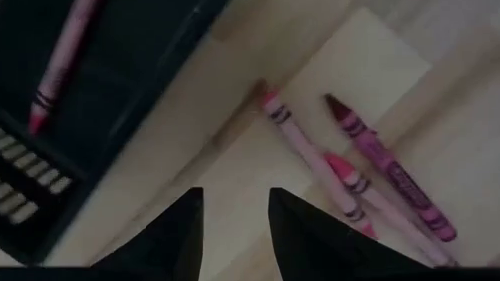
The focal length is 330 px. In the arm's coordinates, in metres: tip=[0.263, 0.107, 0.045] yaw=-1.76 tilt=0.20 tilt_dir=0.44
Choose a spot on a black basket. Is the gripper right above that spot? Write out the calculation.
Black basket: at (0, 155)
Where the gripper would land: (245, 166)
Error right in the picture ≈ -0.115 m
Error up in the picture ≈ 0.009 m
Picture right, in the arm's axes = (cos(yaw), sin(yaw)) = (cos(-1.76), sin(-1.76)) = (-0.188, -0.982)
Picture up, in the arm's axes = (-sin(yaw), cos(yaw)) = (0.982, -0.188)
Move = error right × picture right + error up × picture up = -0.115 × (-0.188, -0.982) + 0.009 × (0.982, -0.188) = (0.030, 0.111) m
Goal = tip + move = (0.263, 0.107) + (0.030, 0.111) = (0.293, 0.218) m
Length of the move = √(0.030² + 0.111²) = 0.115 m
Lined up (within 0.02 m)? 0.115 ≥ 0.02, so no
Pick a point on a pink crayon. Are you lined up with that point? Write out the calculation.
Pink crayon: at (70, 39)
Where the gripper would land: (245, 166)
Error right in the picture ≈ -0.080 m
Error up in the picture ≈ 0.061 m
Picture right, in the arm's axes = (cos(yaw), sin(yaw)) = (cos(-1.76), sin(-1.76)) = (-0.188, -0.982)
Picture up, in the arm's axes = (-sin(yaw), cos(yaw)) = (0.982, -0.188)
Move = error right × picture right + error up × picture up = -0.080 × (-0.188, -0.982) + 0.061 × (0.982, -0.188) = (0.075, 0.067) m
Goal = tip + move = (0.263, 0.107) + (0.075, 0.067) = (0.338, 0.174) m
Length of the move = √(0.075² + 0.067²) = 0.101 m
Lined up (within 0.02 m)? 0.101 ≥ 0.02, so no
